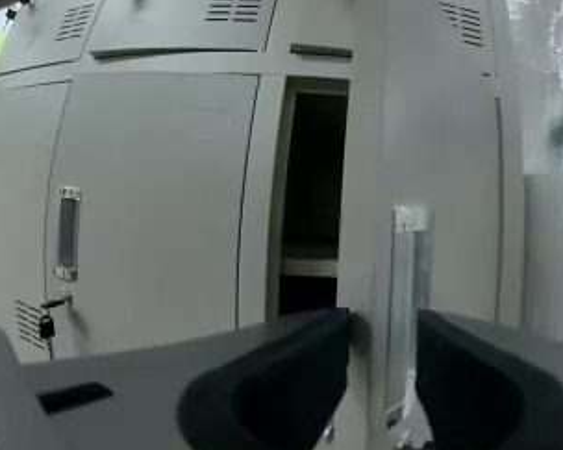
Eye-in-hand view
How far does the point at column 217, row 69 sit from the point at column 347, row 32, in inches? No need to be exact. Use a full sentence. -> The point at column 347, row 32 and the point at column 217, row 69 are 6 inches apart.
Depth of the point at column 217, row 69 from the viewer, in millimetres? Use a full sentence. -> The distance from the camera to the point at column 217, row 69 is 308 millimetres.
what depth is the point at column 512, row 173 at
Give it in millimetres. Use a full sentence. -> The range from the camera to the point at column 512, row 173 is 242 millimetres.
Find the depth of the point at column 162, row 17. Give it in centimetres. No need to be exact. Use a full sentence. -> In this image, the depth of the point at column 162, row 17 is roughly 32 centimetres.
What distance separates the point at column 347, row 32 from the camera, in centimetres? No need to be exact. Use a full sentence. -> The point at column 347, row 32 appears at a camera distance of 27 centimetres.
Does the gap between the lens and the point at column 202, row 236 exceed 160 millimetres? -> Yes
